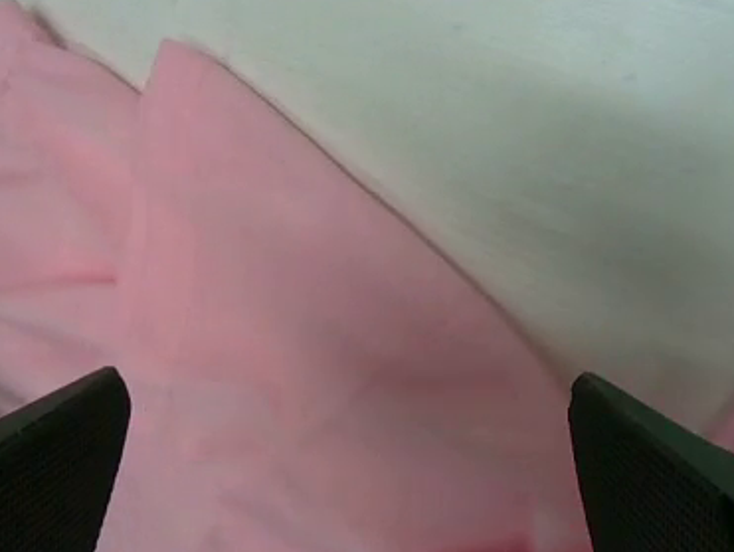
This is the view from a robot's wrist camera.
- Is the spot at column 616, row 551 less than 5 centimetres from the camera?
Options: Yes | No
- No
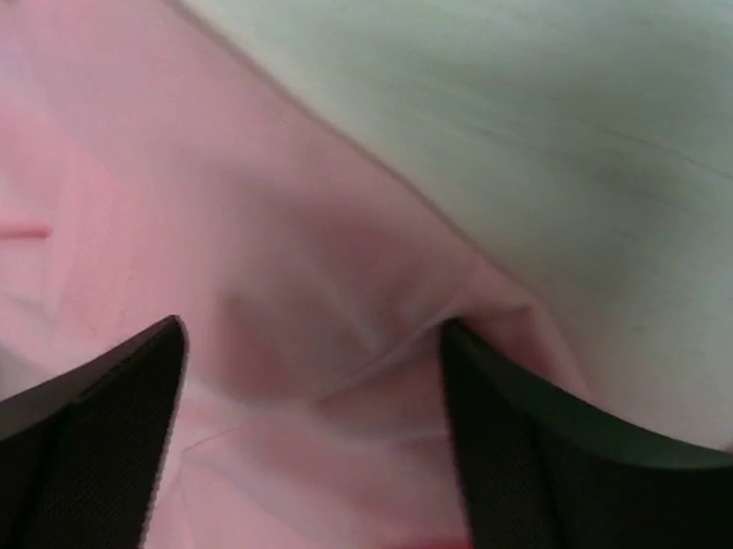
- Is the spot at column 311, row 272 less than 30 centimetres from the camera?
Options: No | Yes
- Yes
